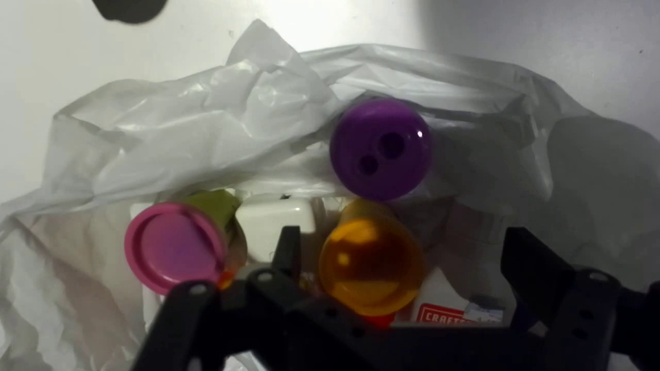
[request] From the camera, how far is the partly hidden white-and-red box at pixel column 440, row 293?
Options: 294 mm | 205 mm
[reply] 205 mm
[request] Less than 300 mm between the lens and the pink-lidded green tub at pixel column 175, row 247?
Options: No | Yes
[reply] Yes
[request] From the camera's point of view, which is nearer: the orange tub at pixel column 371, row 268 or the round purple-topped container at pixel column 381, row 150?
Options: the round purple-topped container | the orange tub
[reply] the round purple-topped container
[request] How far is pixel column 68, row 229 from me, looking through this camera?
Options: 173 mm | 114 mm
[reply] 173 mm
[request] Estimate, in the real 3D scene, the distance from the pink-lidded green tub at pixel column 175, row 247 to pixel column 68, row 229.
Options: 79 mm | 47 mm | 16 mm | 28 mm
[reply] 47 mm
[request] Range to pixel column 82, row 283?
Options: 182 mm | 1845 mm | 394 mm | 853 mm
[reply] 182 mm
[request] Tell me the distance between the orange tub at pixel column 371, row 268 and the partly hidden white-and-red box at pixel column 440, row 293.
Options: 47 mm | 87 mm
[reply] 47 mm
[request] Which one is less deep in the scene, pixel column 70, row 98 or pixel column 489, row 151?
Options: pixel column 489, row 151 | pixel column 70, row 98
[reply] pixel column 489, row 151
